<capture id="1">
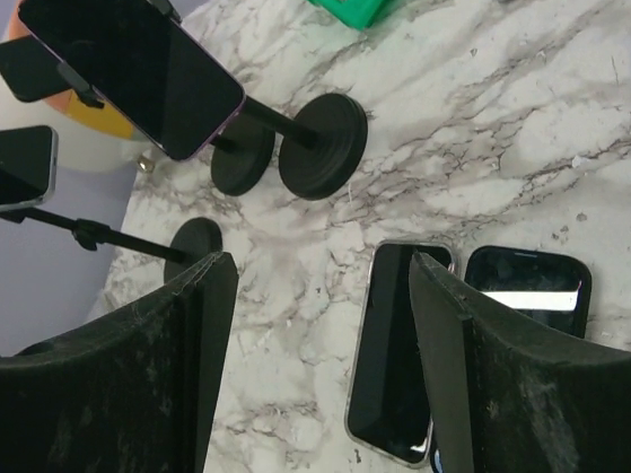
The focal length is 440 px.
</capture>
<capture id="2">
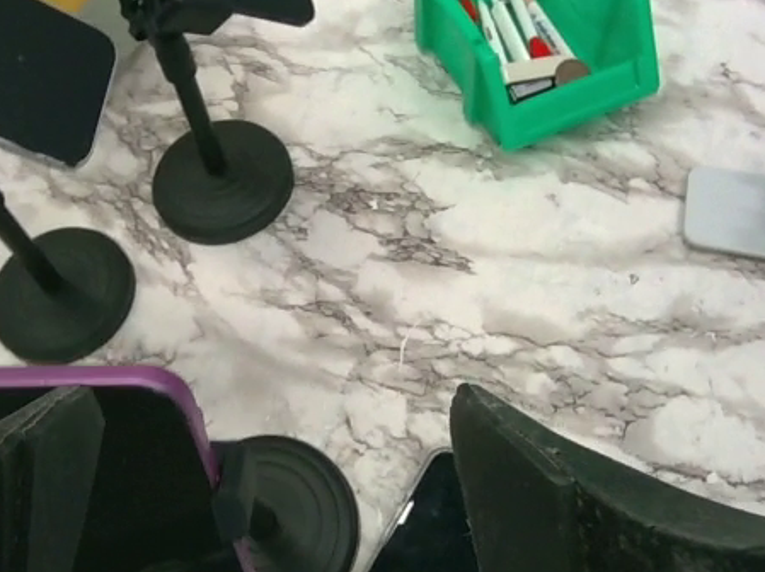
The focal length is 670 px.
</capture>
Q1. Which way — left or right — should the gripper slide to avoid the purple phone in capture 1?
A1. right

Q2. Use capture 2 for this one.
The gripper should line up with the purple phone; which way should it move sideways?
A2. left

